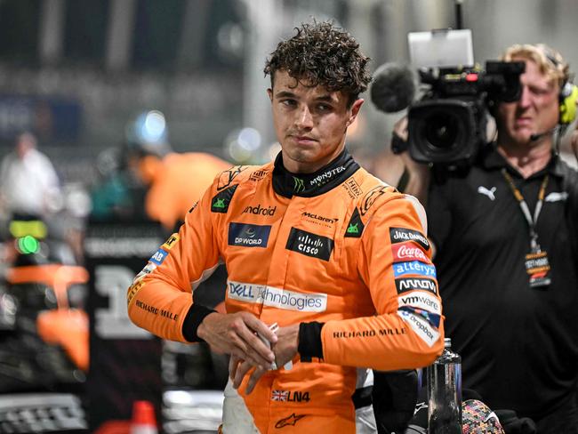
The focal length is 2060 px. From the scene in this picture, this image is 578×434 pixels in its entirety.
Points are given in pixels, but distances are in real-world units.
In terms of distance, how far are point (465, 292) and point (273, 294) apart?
275 cm

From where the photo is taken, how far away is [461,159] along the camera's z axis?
326 inches

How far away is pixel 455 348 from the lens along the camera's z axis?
8.33 metres

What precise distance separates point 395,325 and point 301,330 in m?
0.25

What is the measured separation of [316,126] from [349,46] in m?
0.26

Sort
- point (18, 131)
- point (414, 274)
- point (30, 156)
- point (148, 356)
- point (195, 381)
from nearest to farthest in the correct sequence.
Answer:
point (414, 274), point (148, 356), point (195, 381), point (30, 156), point (18, 131)

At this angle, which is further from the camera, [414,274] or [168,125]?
[168,125]

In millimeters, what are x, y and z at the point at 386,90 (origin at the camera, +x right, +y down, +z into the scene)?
(414, -539, 8740)

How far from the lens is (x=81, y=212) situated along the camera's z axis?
31.2m

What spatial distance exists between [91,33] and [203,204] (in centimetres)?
3996

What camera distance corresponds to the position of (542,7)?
30.0m

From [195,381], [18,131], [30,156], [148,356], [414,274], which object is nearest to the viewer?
[414,274]

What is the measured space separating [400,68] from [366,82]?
284cm

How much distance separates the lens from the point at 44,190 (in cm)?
3307

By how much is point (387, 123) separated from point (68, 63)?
17.4 metres

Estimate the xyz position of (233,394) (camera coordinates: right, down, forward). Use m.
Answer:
(-0.16, 0.51, 5.89)

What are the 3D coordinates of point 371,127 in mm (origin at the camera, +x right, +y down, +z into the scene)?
(1296, -1408, 32406)

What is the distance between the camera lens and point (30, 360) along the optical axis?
45.8 ft

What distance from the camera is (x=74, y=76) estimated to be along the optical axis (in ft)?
147

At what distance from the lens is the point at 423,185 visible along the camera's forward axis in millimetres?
8725

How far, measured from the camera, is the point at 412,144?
8.35m

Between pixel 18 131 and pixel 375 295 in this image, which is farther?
pixel 18 131
